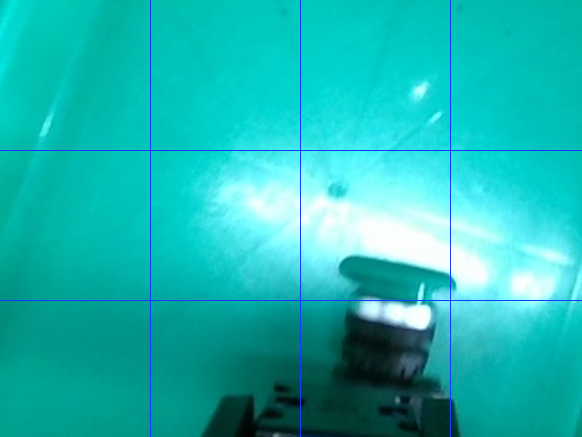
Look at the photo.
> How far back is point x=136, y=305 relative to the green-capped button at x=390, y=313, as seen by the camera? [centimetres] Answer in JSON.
{"estimate_cm": 4.2}
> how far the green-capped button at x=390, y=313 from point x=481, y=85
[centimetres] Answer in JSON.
{"estimate_cm": 9.6}
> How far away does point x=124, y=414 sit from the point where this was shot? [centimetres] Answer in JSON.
{"estimate_cm": 25.1}
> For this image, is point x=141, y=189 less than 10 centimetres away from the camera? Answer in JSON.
{"estimate": false}
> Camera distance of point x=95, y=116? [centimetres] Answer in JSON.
{"estimate_cm": 26.1}
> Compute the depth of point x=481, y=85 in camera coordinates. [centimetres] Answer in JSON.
{"estimate_cm": 25.0}
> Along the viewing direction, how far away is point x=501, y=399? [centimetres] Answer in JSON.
{"estimate_cm": 24.0}
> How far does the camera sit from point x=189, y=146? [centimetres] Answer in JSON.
{"estimate_cm": 25.7}
